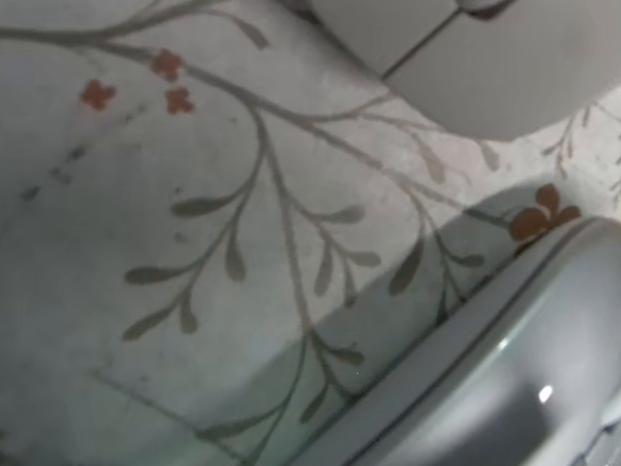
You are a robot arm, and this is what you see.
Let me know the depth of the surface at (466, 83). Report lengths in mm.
Roughly 86 mm
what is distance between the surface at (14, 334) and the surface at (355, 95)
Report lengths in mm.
Roughly 57 mm
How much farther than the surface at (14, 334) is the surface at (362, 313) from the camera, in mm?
Roughly 21 mm
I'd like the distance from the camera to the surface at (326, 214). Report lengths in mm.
Roughly 108 mm
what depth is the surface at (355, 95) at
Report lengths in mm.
Roughly 103 mm
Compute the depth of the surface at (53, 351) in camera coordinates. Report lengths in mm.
Roughly 99 mm
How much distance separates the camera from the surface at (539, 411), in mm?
Roughly 109 mm
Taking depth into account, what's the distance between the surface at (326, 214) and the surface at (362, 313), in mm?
Roughly 20 mm
